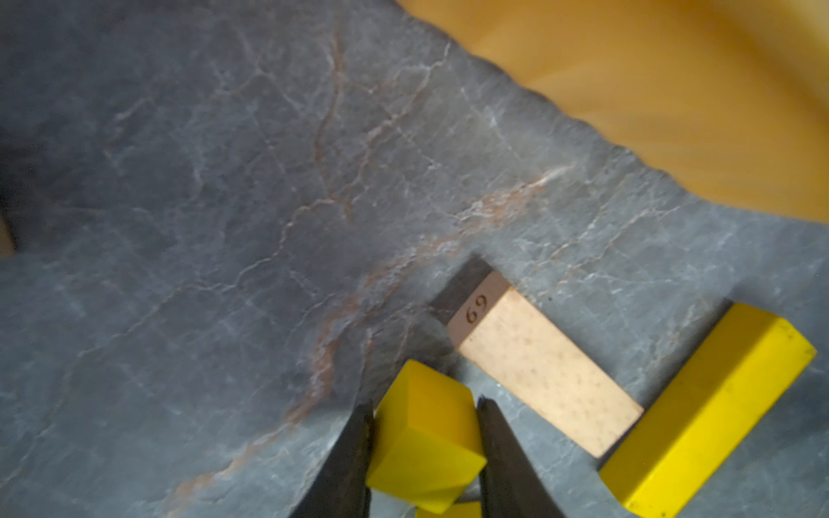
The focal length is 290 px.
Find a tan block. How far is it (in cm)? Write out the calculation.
Pixel: (542, 363)
Edge pixels: (516, 396), (569, 340)
Apparent span = √((569 − 516)² + (396 − 340)²) = 77 px
Actual span ≈ 2.4 cm
Depth = focal length × actual span / apparent span = 290 × 2.4 / 77 = 9.0 cm
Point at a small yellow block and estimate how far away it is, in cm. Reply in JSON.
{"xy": [426, 434], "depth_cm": 7.1}
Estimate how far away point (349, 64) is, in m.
0.08
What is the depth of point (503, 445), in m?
0.07
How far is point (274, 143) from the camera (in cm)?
7.8
